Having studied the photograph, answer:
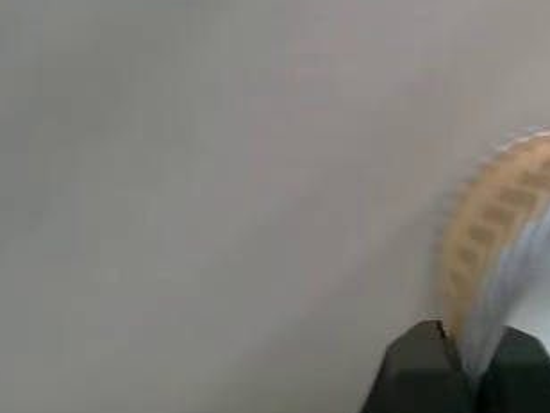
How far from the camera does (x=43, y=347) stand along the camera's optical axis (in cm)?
16.0

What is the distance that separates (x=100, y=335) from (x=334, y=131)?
0.224 ft

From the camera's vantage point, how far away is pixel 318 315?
164 millimetres

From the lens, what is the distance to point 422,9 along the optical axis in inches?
5.81

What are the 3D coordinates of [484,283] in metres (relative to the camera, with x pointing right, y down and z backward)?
(0.023, 0.008, -0.075)

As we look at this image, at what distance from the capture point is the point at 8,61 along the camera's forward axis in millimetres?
146

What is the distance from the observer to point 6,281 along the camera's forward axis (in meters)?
0.156

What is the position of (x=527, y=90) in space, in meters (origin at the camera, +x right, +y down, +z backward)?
(0.055, -0.026, -0.151)

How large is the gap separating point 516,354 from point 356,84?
0.091m

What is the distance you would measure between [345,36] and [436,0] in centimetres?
2.0

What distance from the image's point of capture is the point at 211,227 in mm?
157

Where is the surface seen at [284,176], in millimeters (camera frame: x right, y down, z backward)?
(3, -6, -156)

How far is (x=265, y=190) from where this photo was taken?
0.156 metres

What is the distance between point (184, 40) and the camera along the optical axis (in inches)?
5.85

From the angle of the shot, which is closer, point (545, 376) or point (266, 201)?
point (545, 376)

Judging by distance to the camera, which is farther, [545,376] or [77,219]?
[77,219]

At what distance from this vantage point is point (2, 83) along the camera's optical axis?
0.483 feet

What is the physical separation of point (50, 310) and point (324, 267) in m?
0.060

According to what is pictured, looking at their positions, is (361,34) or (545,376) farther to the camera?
(361,34)

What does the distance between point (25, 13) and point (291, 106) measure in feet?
0.175
